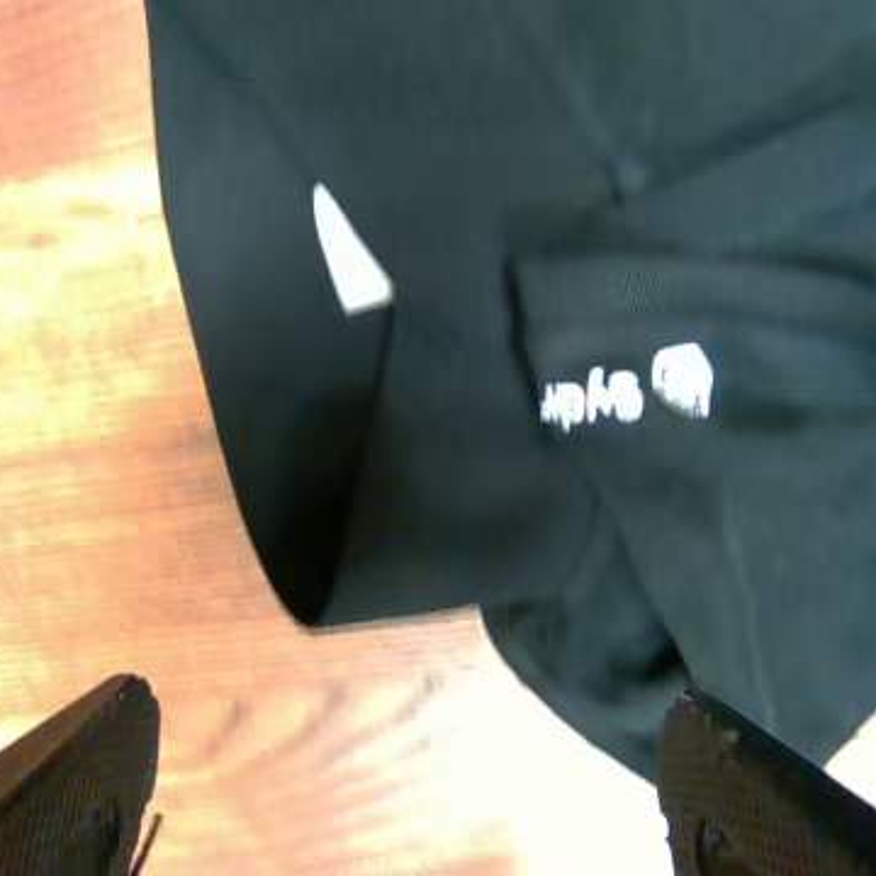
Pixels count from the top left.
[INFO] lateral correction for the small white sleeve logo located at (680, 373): right
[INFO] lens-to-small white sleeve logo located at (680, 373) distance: 20.4 cm
